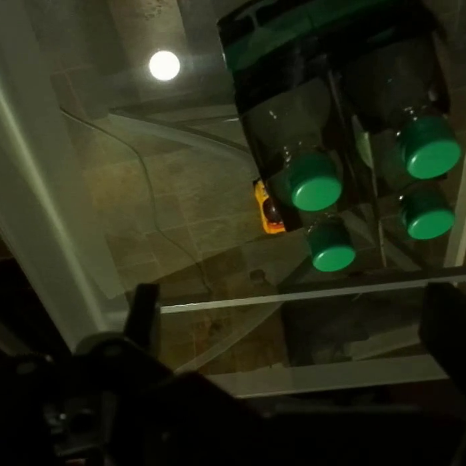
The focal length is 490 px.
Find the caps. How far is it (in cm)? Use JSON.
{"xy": [429, 157], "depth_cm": 22.7}
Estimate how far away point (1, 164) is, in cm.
44.3
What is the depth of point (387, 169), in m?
0.263
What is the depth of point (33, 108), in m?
0.411
